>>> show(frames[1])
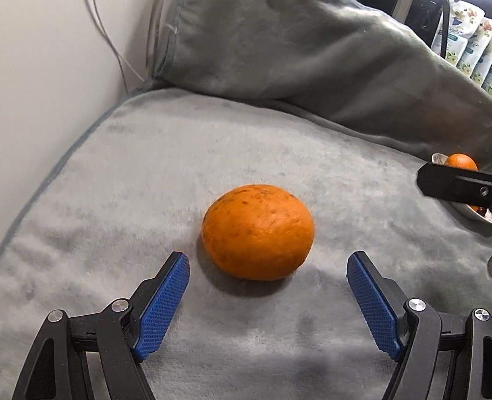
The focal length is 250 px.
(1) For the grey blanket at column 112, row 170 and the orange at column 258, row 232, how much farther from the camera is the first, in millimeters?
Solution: 77 mm.
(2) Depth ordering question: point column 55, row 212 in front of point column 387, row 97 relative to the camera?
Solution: Yes.
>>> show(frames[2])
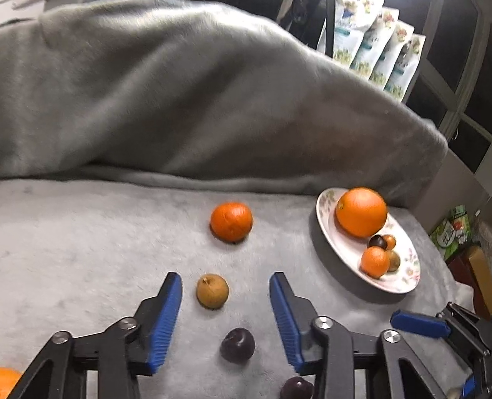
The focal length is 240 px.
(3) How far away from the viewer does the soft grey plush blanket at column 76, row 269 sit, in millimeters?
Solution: 149 mm.
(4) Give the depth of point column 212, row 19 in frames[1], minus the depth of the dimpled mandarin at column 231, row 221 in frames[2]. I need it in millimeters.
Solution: 63 mm.
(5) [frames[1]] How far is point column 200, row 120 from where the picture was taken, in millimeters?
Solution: 292 mm.
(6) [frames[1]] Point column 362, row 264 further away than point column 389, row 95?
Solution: No.
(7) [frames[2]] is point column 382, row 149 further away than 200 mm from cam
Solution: Yes.
